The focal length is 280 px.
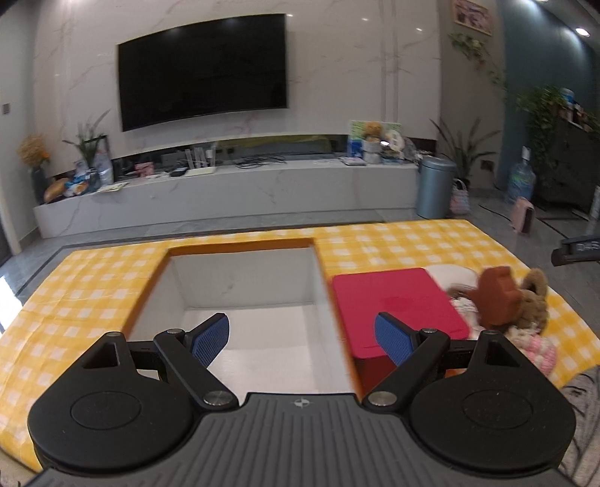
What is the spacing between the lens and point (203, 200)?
1.677 m

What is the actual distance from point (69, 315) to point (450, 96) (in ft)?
7.986

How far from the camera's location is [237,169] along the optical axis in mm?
1671

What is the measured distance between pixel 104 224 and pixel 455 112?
2770mm

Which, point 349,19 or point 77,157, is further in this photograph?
point 77,157

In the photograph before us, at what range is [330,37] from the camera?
4.758ft

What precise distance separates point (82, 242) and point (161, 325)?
6.075 ft

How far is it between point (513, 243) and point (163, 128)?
2415mm

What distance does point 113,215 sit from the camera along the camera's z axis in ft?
5.371

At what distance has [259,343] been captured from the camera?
35.4 cm

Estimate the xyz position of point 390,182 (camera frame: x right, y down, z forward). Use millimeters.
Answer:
(582, -443, 1741)

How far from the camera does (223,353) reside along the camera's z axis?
0.338 m

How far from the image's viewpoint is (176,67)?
136.5 cm

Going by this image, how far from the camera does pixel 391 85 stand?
5.383ft

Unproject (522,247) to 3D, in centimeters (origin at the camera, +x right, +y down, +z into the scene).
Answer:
(135.4, -1.2, 132.9)

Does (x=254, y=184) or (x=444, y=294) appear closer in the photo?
(x=444, y=294)

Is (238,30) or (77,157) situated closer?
(238,30)
